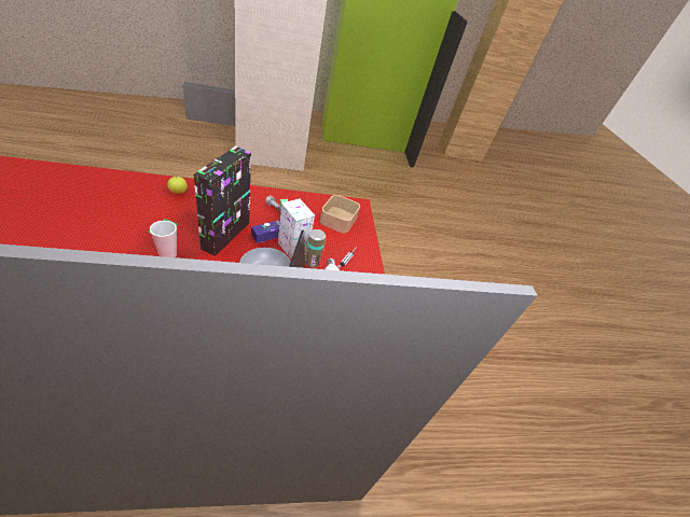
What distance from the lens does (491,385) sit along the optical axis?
189.0 centimetres

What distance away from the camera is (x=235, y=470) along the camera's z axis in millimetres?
1055

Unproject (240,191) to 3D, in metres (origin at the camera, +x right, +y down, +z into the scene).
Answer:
(-0.337, -0.218, 1.214)

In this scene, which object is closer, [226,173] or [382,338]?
[382,338]

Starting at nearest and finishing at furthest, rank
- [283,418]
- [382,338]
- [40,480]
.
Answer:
[382,338]
[283,418]
[40,480]

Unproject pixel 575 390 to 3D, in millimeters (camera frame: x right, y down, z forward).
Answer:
(1209, 694, 1968)

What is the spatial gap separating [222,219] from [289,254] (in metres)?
0.248

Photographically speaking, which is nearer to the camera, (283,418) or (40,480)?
(283,418)

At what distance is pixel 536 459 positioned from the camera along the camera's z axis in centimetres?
166.3

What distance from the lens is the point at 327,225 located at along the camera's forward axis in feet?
4.739

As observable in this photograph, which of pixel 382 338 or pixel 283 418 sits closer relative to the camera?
pixel 382 338

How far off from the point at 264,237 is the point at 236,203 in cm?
15.8

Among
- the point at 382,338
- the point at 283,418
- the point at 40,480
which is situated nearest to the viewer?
the point at 382,338

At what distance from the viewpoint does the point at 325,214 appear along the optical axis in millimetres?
1417

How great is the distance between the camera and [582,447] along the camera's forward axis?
1.747 m

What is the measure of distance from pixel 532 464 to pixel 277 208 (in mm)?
1552

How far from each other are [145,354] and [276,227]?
2.515ft

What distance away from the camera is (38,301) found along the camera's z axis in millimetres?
501

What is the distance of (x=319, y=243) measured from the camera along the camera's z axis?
1200 millimetres

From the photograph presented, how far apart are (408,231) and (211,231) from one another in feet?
5.706

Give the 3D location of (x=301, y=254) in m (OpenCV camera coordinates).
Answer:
(-0.127, -0.011, 1.089)

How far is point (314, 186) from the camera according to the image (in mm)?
2825

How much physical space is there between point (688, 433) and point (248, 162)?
249.6 centimetres
